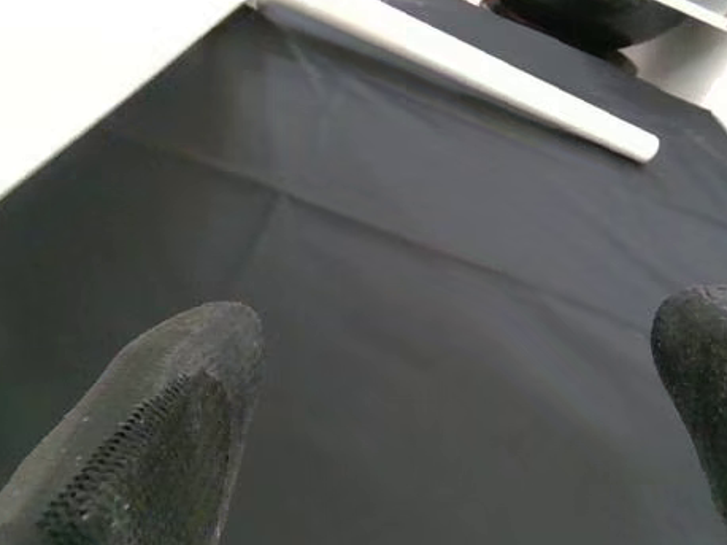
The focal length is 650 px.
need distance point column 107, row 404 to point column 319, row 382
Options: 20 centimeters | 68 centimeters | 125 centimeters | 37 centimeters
20 centimeters
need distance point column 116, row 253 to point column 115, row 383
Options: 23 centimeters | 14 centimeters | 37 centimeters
23 centimeters
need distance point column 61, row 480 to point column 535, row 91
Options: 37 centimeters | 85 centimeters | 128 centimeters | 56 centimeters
56 centimeters
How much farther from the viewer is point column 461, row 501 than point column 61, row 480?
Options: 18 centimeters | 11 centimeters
18 centimeters
